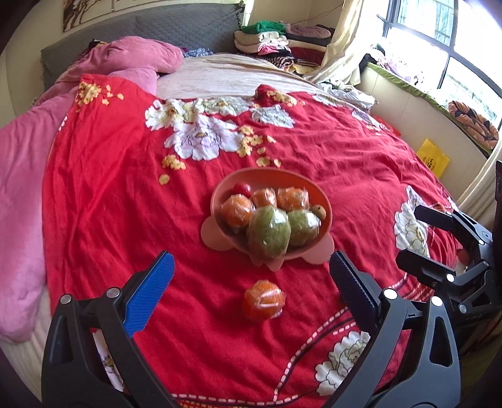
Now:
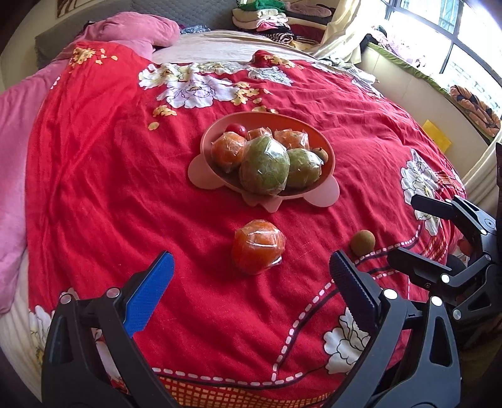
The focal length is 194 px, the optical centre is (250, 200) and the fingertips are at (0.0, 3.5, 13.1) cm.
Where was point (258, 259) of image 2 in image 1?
[263, 314]
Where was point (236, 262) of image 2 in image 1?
[246, 315]
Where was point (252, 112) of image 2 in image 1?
[256, 168]
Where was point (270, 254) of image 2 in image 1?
[273, 309]
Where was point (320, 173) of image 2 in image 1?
[318, 232]
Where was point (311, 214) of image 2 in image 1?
[308, 270]
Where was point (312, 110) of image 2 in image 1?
[312, 158]
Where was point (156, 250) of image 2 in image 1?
[178, 304]
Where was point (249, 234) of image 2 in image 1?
[256, 298]
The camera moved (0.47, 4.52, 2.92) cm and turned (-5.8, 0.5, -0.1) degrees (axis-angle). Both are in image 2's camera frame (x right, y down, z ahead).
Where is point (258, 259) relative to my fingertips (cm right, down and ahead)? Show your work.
In image 1: (263, 314)
Lens distortion: too large to triangulate
Estimated depth ≈ 13.4 cm
Right of the camera = (x − centre x) × depth / focal length = (258 − 250) × 13.4 / 194 = 0.6 cm
Down from the camera = (y − centre y) × depth / focal length = (259 − 200) × 13.4 / 194 = 4.1 cm
Offset = (right, down, depth) − fingertips = (0.6, 4.1, 13.4) − (0.0, 3.5, 13.1) = (0.6, 0.6, 0.3) cm
Between the fingers? yes
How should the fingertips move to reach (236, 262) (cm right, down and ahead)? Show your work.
In image 1: (246, 315)
Lens distortion: too large to triangulate
Estimated depth ≈ 14.1 cm
Right of the camera ≈ -1.1 cm
Down from the camera ≈ 4.7 cm
Offset = (right, down, depth) − fingertips = (-1.1, 4.7, 14.1) − (0.0, 3.5, 13.1) = (-1.1, 1.2, 1.0) cm
Between the fingers? maybe
